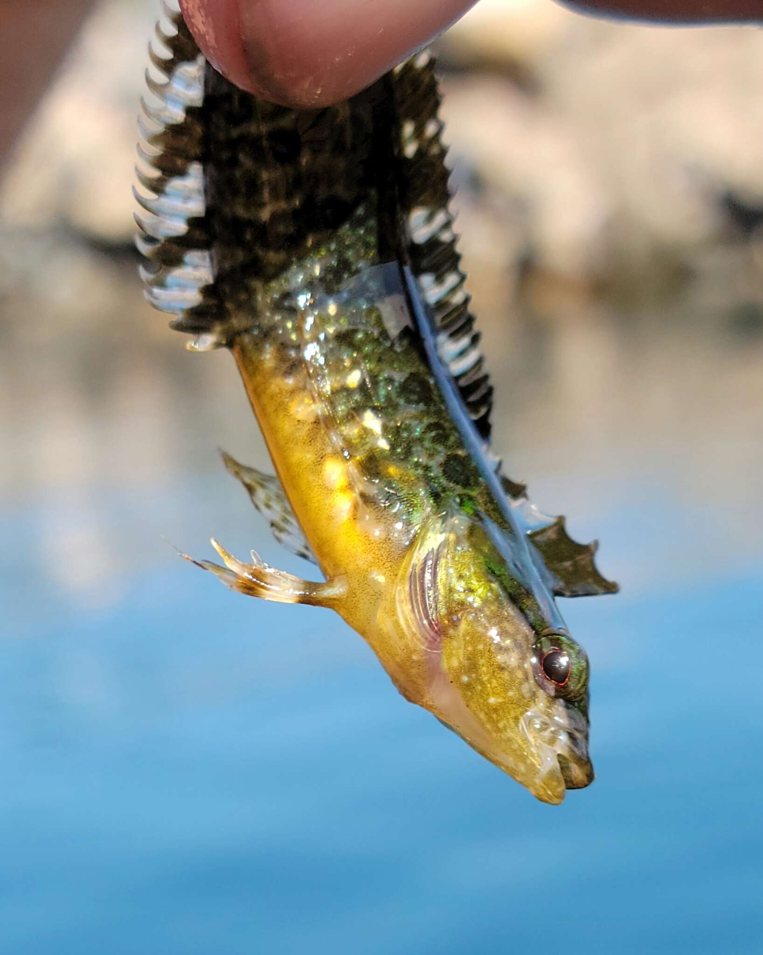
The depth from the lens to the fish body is 5.7 inches.
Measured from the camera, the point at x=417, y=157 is 5.7 inches away.
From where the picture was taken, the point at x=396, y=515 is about 5.7 inches away.
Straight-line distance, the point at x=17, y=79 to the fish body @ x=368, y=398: 1.8 inches.
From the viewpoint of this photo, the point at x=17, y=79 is 6.5 inches away.
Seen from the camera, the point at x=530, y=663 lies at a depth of 5.7 inches.
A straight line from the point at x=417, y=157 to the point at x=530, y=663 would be 1.5 inches long.
